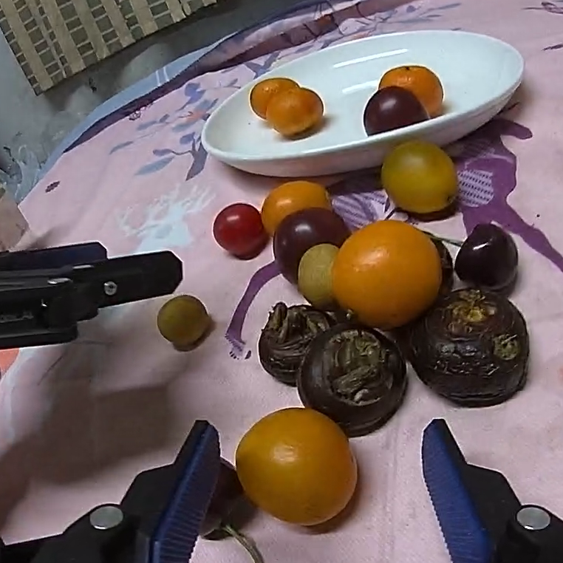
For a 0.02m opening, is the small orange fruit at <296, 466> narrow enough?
No.
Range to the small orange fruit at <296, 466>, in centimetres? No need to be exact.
That's 12cm.
